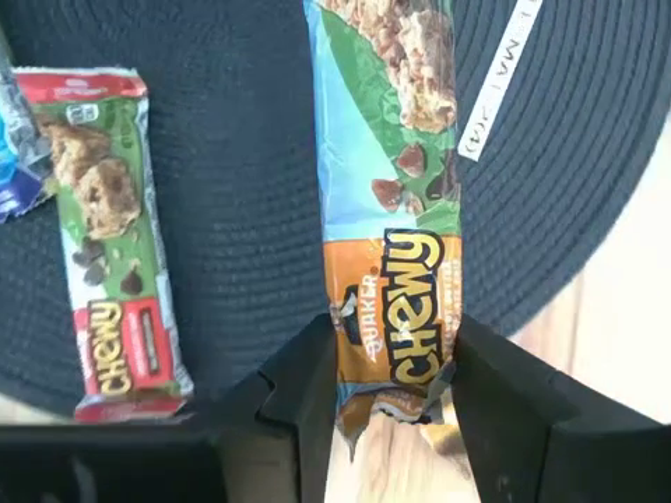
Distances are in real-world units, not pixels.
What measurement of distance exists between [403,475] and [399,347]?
0.102m

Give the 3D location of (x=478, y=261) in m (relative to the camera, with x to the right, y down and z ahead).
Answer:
(0.056, 0.004, 0.175)

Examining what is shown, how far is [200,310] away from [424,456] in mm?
102

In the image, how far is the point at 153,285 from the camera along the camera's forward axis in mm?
160

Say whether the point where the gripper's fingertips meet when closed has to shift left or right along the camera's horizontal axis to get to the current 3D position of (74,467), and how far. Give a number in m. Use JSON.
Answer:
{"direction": "left", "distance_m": 0.034}

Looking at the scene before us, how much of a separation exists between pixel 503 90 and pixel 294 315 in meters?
0.121

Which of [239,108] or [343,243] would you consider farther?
[239,108]

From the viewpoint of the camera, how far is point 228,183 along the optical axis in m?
0.176

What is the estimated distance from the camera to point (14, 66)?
0.560 feet

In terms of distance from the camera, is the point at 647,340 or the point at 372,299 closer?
the point at 372,299

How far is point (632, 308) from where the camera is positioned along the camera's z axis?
0.578 ft

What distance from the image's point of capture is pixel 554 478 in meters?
0.057

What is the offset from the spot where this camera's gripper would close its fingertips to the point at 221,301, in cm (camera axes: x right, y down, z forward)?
(-5.6, 0.0, 6.5)

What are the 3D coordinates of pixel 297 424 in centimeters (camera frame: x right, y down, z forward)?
(-0.5, 2.2, 5.9)

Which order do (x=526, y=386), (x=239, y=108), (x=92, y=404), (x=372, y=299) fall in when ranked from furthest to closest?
(x=239, y=108), (x=92, y=404), (x=372, y=299), (x=526, y=386)

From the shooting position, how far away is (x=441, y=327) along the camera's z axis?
9.6cm

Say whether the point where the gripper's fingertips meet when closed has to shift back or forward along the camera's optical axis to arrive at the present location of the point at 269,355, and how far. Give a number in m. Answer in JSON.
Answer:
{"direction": "forward", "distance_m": 0.064}

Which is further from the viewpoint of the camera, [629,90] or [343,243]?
[629,90]

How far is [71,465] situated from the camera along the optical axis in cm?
3.6

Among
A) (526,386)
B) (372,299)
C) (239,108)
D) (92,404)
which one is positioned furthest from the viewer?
(239,108)

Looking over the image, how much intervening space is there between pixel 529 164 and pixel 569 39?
5.4 cm

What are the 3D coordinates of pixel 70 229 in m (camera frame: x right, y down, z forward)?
(-0.092, -0.008, 0.160)

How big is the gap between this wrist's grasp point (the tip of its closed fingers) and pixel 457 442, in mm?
88

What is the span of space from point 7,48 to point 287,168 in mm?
113

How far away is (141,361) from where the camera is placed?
158 mm

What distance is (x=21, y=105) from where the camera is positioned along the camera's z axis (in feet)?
0.535

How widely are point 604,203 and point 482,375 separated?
0.134 m
